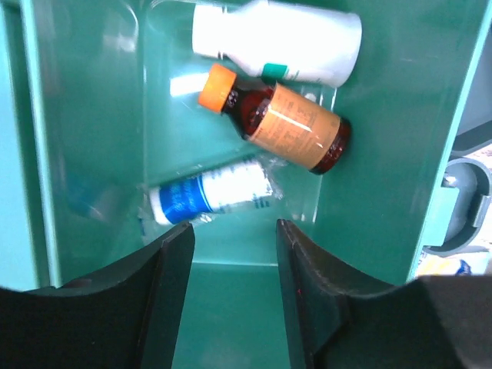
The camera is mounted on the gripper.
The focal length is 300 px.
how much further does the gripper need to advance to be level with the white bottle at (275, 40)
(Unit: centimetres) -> ~9.4 centimetres
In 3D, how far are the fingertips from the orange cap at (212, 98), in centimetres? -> ~8.6 centimetres
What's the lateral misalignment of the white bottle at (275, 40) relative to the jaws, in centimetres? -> right 2.3 centimetres
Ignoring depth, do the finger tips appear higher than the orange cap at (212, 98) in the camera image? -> no
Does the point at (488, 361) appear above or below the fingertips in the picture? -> below
